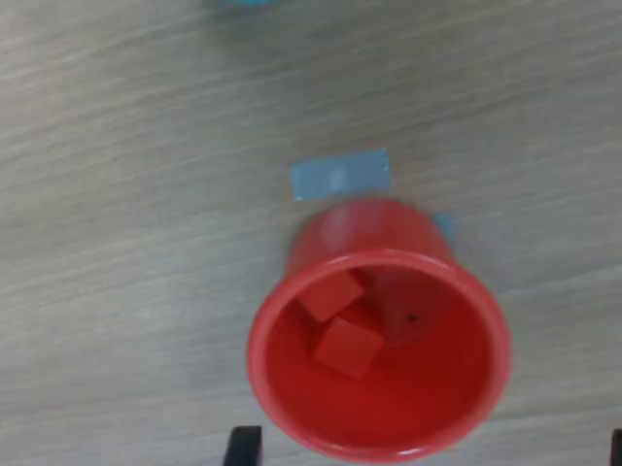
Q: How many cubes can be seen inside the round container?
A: There are two cubes inside it.
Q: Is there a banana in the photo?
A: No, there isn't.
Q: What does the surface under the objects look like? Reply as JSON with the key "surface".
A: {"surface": "greyish wood grain"}
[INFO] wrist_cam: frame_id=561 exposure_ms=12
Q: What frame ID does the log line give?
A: Frame 561
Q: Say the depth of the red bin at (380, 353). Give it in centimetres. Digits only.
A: 28.9
